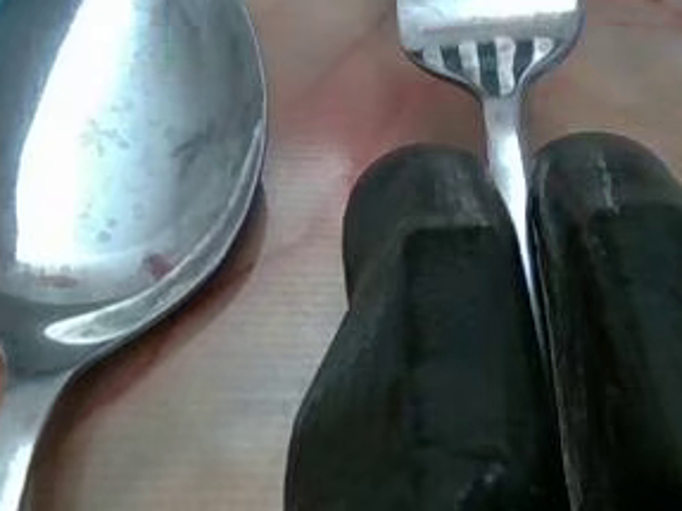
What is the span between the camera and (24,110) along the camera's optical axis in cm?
11.5

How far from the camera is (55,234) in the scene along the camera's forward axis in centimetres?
11.1

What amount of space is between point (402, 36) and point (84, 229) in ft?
0.171

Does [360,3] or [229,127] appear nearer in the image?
[229,127]

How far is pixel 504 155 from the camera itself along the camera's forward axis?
0.128m

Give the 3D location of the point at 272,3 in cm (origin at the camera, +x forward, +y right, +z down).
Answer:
(15.2, -1.1, -4.0)

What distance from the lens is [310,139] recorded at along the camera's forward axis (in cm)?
13.3

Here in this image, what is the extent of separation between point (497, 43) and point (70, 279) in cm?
6.5

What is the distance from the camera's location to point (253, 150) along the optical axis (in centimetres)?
11.9

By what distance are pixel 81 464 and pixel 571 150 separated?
61 millimetres

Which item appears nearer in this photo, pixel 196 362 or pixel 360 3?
pixel 196 362

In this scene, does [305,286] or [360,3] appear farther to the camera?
[360,3]

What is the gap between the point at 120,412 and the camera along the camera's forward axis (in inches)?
4.25

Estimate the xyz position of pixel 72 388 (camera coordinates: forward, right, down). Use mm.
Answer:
(110, -30, 15)

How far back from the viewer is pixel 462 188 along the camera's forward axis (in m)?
0.101

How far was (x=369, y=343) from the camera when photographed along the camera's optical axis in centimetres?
8.3

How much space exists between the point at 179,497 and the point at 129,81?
0.049m

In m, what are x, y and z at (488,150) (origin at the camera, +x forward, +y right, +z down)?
(0.130, 0.020, -0.014)

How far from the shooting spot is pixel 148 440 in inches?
4.18
